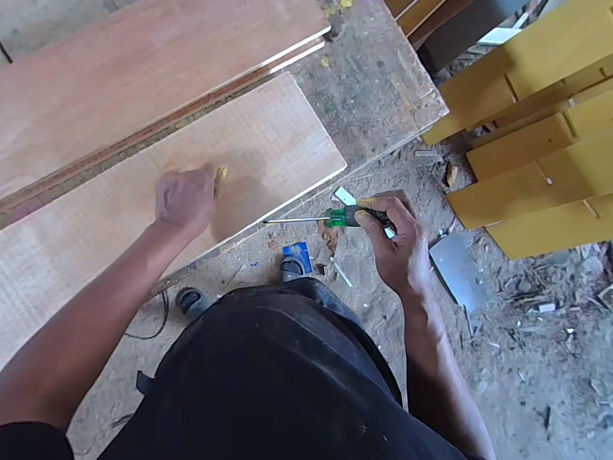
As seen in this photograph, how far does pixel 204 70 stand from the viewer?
57.4cm

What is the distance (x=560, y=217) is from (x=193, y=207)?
4.558ft

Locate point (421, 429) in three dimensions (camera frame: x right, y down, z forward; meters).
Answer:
(0.103, 0.180, 0.287)

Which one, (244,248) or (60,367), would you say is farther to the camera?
(244,248)

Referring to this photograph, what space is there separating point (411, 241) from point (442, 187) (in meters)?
1.182

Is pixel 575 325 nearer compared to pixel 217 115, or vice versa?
pixel 217 115

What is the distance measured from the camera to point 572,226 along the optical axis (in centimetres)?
124.6

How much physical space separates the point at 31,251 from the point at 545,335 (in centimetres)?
191.5

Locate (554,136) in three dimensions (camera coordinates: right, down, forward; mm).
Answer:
(904, -340, 1165)

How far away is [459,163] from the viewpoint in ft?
4.761

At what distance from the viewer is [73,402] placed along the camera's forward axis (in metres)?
0.323

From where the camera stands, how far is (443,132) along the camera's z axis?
1.407 meters

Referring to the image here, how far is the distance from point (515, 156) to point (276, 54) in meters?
1.222

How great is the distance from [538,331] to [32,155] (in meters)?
1.930

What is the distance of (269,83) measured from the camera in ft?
1.843

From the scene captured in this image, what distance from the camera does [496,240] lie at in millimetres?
1495

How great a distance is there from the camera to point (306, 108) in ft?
1.862

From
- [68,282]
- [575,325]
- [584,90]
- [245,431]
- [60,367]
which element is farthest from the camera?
[575,325]

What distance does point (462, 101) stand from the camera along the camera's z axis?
4.322ft

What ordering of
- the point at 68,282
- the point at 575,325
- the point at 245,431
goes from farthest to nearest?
the point at 575,325 > the point at 68,282 > the point at 245,431

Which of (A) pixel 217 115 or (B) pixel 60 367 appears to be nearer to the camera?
(B) pixel 60 367

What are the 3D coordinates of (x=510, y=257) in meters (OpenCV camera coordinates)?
(0.958, 0.128, 1.496)

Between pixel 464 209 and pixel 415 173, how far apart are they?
0.380 metres
